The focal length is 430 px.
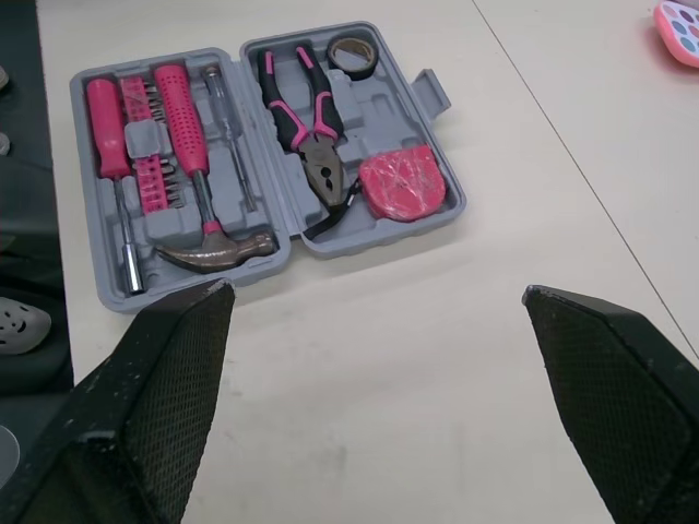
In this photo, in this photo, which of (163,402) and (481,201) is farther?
(481,201)

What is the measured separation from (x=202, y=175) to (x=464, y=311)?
20.8cm

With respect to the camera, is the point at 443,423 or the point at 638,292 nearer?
the point at 443,423

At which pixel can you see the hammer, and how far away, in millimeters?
[213, 246], 280 millimeters

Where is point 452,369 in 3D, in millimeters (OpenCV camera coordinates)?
(66, 69, 278)

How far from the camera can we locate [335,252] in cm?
28.9

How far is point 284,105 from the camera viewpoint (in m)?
0.33

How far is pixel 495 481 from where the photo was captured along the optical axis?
0.25 meters

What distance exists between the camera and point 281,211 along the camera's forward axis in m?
0.29

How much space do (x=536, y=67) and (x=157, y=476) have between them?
0.44 m

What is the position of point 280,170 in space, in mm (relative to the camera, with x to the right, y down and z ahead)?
(-50, -66, 303)

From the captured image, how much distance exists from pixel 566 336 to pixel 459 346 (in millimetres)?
205

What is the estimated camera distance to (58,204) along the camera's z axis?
307 millimetres

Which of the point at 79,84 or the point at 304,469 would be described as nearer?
the point at 304,469

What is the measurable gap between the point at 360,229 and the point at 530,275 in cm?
12.6

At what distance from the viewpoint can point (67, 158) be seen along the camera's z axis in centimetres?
32.3

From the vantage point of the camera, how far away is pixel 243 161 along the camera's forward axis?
30.8cm

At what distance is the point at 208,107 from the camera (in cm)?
33.2
